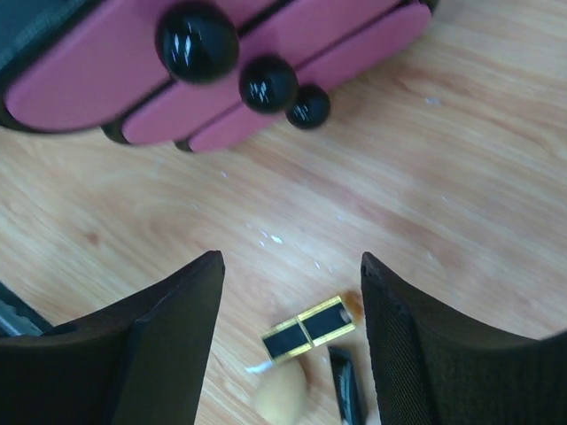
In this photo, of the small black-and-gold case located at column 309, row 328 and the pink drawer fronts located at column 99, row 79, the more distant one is the small black-and-gold case.
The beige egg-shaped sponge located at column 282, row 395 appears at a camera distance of 10.8 in.
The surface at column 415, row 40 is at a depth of 9.9 in.
